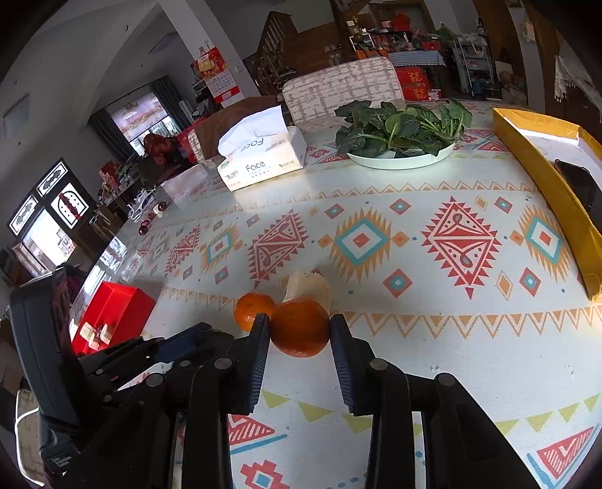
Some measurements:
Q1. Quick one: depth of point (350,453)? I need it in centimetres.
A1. 9.7 cm

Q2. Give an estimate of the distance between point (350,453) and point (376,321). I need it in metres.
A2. 0.091 m

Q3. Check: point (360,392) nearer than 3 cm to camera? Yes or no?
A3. no

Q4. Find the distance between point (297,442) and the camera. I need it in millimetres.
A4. 113 mm

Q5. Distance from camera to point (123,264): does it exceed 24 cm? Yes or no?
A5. yes

